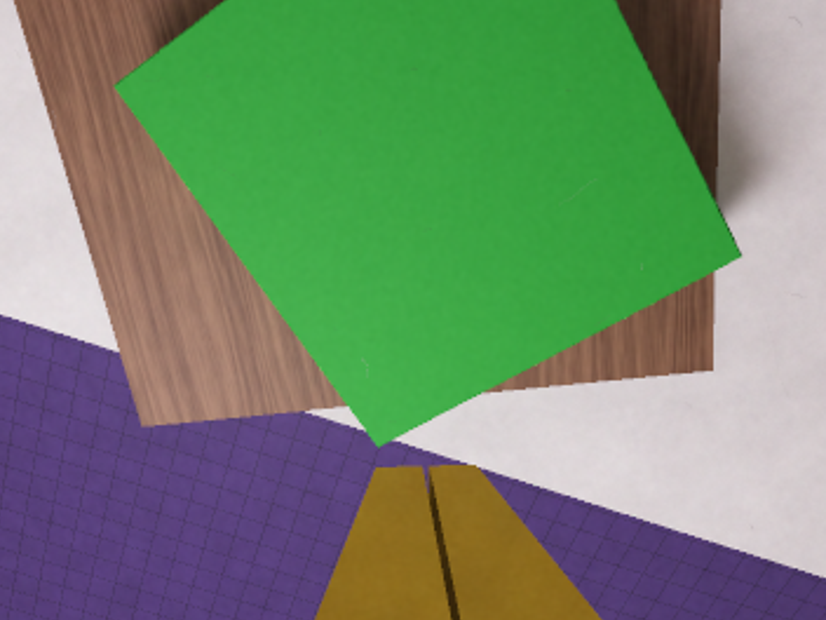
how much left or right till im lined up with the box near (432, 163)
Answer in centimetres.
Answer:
My estimate is 2.9 centimetres to the right.
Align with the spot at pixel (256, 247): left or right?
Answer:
Left, that's it.
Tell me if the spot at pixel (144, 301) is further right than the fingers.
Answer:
no
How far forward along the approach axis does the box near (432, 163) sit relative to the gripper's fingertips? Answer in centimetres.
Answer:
That'd be 27.3 centimetres.
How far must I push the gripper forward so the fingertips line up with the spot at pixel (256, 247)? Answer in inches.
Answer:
11.0 inches.
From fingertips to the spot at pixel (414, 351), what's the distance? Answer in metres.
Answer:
I estimate 0.296 metres.
